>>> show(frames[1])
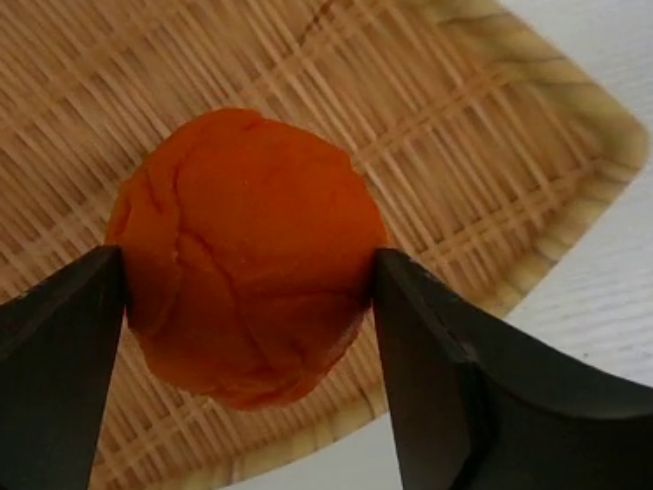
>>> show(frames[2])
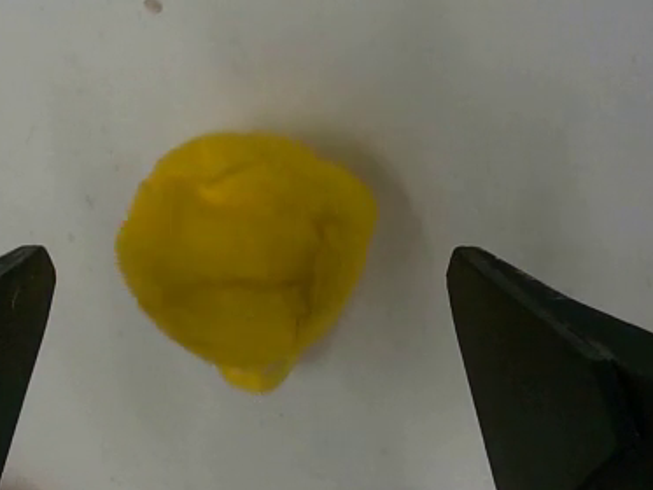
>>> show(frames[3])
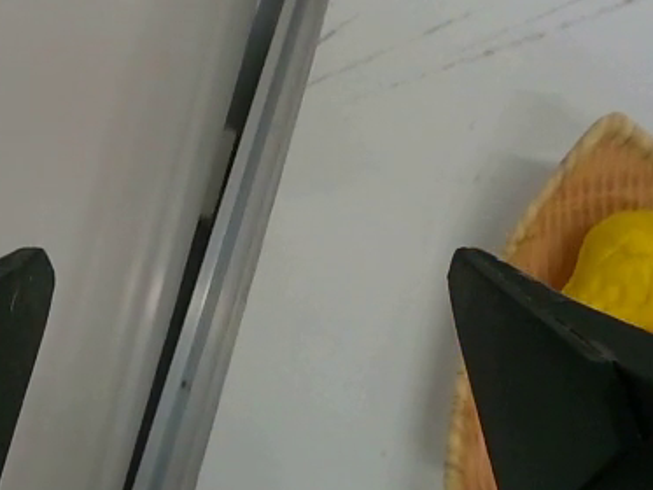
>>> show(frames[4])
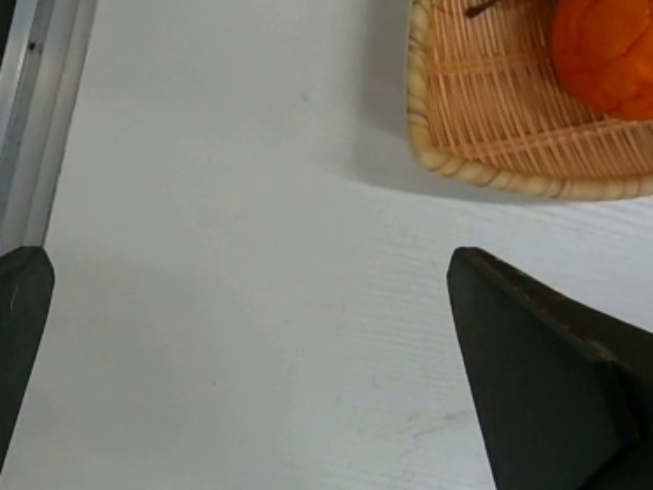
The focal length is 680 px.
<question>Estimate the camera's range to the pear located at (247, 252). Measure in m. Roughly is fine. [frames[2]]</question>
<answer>around 0.16 m</answer>
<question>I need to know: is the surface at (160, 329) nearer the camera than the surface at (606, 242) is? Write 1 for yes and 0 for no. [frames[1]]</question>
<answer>1</answer>
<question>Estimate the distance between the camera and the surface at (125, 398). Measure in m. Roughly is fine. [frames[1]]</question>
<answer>around 0.24 m</answer>
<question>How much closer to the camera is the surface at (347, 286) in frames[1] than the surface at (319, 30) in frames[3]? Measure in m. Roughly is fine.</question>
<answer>0.34 m</answer>
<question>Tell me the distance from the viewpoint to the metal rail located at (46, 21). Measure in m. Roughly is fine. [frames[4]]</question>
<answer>around 0.31 m</answer>
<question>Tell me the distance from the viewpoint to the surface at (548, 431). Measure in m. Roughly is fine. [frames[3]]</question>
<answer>around 0.10 m</answer>
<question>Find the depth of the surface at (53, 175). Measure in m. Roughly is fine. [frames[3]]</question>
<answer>around 0.30 m</answer>
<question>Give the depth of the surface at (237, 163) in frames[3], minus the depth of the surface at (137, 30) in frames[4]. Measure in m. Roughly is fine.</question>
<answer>0.18 m</answer>
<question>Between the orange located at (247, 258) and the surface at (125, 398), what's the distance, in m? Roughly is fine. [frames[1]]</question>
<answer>around 0.13 m</answer>
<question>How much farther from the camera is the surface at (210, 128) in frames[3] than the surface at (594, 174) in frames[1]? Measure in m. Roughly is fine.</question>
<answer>0.29 m</answer>
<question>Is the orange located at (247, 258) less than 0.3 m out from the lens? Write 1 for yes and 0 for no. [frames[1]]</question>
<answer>1</answer>
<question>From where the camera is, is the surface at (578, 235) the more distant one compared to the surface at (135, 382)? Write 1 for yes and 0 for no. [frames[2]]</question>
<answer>0</answer>
